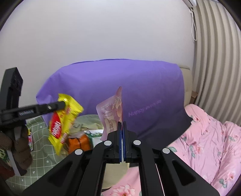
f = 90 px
Prompt: 30 centimeters: is the pink snack pouch located at [113, 111] farther than that from the camera? Return a boolean.
Response: false

Prompt: 80 centimeters: is the point at [130, 78] farther than that from the camera? Return a boolean.
Response: false

Prompt: 10 centimeters: is the orange packet located at [78, 141] farther than that from the camera? Return a boolean.
Response: true

Prompt: 23 centimeters: is the large purple bag located at [135, 93] farther than that from the camera? Return a boolean.
Response: true

Prompt: 20 centimeters: is the point at [47, 92] farther than that from the camera? Return a boolean.
Response: true

